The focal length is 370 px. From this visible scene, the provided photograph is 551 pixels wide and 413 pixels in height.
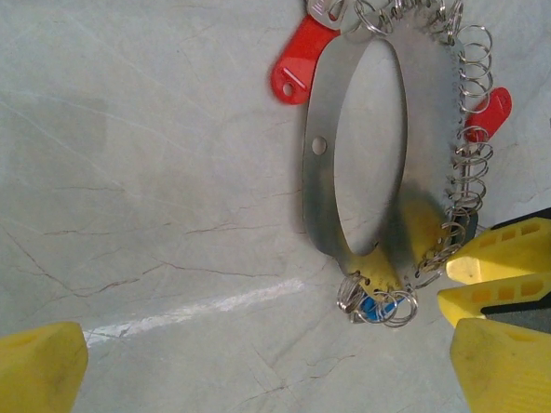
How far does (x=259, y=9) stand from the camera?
0.16 metres

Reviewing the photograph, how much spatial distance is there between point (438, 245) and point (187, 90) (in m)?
0.19

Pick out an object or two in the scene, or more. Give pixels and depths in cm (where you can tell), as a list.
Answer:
- blue key (371,307): 22.1 cm
- flat metal band (311,193)
- red key (294,64): 16.7 cm

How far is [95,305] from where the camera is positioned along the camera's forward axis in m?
0.15

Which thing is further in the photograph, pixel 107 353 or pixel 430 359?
pixel 430 359

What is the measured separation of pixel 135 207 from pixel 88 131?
3.4 cm

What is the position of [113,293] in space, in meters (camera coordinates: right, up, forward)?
(-0.067, -0.036, 0.148)

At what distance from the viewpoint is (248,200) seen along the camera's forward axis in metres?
0.17

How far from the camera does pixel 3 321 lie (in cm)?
13.1

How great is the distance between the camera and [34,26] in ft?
0.39

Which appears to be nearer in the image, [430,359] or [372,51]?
[372,51]

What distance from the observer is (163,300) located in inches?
6.30

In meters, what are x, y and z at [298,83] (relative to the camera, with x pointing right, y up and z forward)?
(0.011, 0.058, 0.170)

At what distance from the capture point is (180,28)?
0.14 meters

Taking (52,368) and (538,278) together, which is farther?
(538,278)

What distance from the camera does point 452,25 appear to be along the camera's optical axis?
0.707 feet

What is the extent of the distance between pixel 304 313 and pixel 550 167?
0.25 m

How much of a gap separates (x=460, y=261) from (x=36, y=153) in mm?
234
